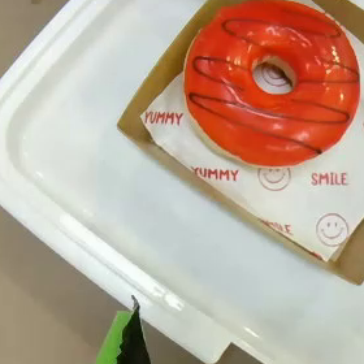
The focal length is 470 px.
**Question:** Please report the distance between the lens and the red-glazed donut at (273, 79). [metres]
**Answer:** About 0.240 metres.

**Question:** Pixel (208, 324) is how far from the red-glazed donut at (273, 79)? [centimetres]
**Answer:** Straight line: 12.9 centimetres.

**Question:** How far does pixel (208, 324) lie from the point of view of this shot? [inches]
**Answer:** Approximately 8.7 inches.

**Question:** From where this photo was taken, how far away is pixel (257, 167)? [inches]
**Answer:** It's about 9.9 inches away.

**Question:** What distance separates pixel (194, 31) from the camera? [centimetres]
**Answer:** Maybe 24.0 centimetres.

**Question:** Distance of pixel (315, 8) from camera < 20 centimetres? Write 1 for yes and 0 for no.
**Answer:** 0

